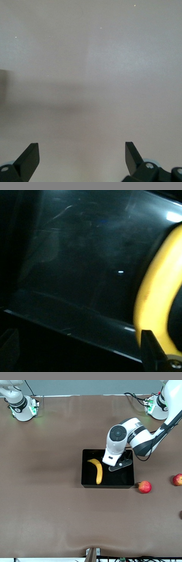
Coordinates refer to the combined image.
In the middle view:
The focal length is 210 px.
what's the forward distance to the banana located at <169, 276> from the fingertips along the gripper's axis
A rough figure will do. 6 centimeters.
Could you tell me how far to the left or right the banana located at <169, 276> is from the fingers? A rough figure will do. 9 centimeters to the right.
